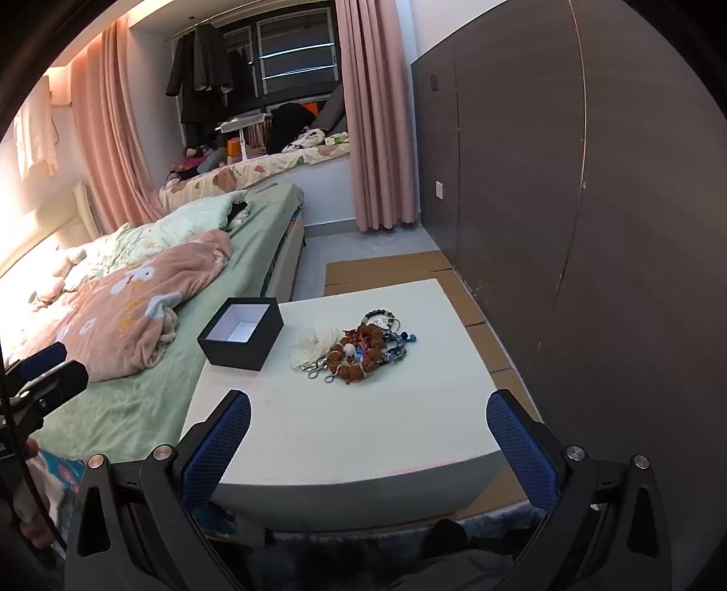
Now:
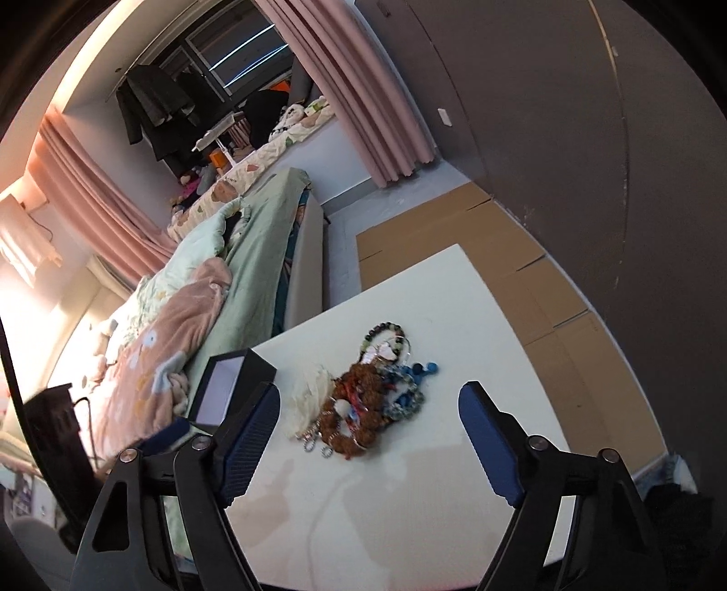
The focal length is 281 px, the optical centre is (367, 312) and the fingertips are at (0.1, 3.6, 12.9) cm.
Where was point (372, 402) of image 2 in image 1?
[377, 345]
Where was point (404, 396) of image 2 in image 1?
[393, 350]
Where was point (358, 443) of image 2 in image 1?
[363, 370]
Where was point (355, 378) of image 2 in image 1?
[363, 332]
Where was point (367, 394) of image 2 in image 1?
[373, 341]
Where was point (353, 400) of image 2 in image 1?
[359, 345]
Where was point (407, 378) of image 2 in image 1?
[398, 339]
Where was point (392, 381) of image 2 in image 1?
[388, 338]
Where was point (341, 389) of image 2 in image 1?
[349, 338]
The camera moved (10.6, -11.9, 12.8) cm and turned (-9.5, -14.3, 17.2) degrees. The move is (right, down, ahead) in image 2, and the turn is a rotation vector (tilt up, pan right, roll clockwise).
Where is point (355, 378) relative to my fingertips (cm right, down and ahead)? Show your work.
In image 1: (363, 332)
Lens distortion: small
Corrected for the turn = (363, 332) rotated by (9.5, 14.3, -17.2) degrees = (433, 275)
Parallax in y = 275 - 378 = -103 px
Pixels from centre = 275 - 312 = -37 px
Depth = (focal length * move down - pixels from centre * move ahead) / parallax = (281 * (-11.9) - (-37) * 12.8) / (-103) = (-3343.9 - (-473.6)) / (-103) = -2870.3 / (-103) = 27.9 cm
Right of the camera = (x - centre x) * depth / focal length = (355 - 367) * 27.9 / 281 = -1.2 cm
Down from the camera = (y - centre y) * depth / focal length = (378 - 312) * 27.9 / 281 = 6.6 cm
From the fingertips = (right, down, depth) - fingertips = (-1.2, 6.6, 27.9) - (0.1, 3.6, 12.9) = (-1.3, 3.0, 15.0) cm
Between the fingers? no
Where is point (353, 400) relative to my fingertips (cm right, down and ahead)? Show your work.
In image 1: (359, 345)
Lens distortion: small
Corrected for the turn = (359, 345) rotated by (9.5, 14.3, -17.2) degrees = (432, 289)
Parallax in y = 289 - 400 = -111 px
Pixels from centre = 289 - 312 = -23 px
Depth = (focal length * move down - pixels from centre * move ahead) / parallax = (281 * (-11.9) - (-23) * 12.8) / (-111) = (-3343.9 - (-294.4)) / (-111) = -3049.5 / (-111) = 27.5 cm
Right of the camera: about -1.5 cm
Down from the camera: about 8.9 cm
From the fingertips = (right, down, depth) - fingertips = (-1.5, 8.9, 27.5) - (0.1, 3.6, 12.9) = (-1.6, 5.3, 14.6) cm
Between the fingers? no
